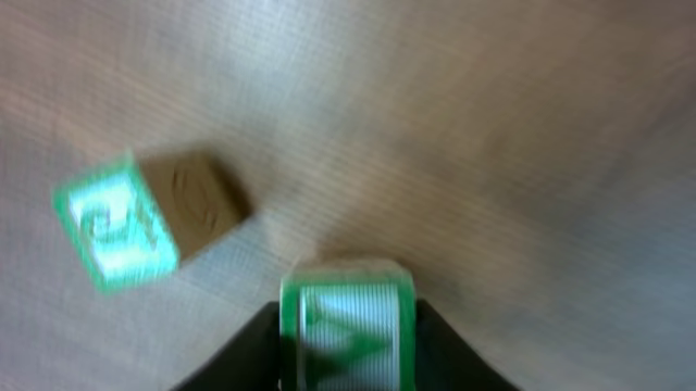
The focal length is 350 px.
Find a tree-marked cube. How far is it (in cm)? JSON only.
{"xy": [346, 298], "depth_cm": 8.0}
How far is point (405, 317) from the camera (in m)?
0.080
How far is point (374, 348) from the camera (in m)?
0.079
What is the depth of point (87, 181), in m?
0.092
